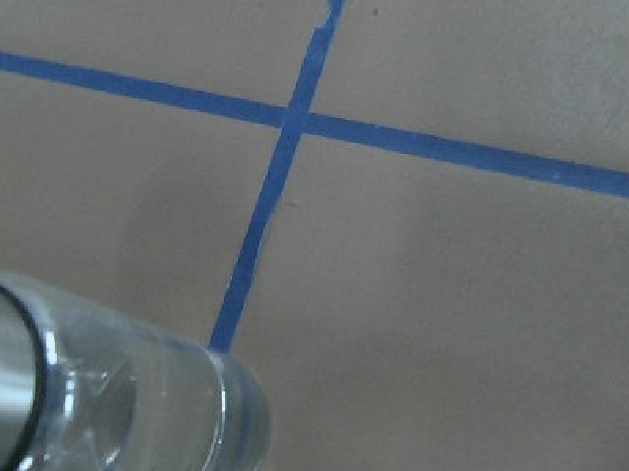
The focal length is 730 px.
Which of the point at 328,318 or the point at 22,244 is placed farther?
the point at 22,244

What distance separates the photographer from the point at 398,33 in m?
0.32

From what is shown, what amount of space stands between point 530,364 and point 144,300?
164mm

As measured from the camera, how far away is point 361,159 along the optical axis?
31.2 centimetres

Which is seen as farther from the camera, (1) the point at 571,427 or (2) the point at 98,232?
(2) the point at 98,232

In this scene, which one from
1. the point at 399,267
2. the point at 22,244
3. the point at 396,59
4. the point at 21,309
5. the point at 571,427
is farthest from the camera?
the point at 22,244

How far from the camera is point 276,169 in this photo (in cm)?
32.0

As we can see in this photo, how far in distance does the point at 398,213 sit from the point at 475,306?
5.0 cm

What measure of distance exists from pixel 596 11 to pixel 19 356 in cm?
26.2

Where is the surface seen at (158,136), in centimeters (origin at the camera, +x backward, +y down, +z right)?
(-33.9, -4.6, -7.2)

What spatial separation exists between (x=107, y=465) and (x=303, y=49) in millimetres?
210

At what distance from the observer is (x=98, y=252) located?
1.086 feet

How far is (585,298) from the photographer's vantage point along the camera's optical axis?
0.28m

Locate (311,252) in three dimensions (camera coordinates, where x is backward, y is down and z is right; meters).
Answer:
(-0.307, 0.007, -0.001)

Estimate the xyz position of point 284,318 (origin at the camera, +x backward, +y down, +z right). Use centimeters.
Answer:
(-30.2, 3.5, -1.2)

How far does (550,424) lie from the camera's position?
0.876 feet

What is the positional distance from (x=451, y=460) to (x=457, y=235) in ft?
0.29

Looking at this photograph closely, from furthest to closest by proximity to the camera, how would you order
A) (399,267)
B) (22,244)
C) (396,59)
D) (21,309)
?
(22,244) > (396,59) > (399,267) > (21,309)

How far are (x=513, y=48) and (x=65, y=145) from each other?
21.0 cm

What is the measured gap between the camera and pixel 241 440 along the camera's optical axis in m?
0.27

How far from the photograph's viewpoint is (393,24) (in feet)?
1.07

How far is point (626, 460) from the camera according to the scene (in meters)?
0.26

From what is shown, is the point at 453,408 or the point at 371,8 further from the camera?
the point at 371,8
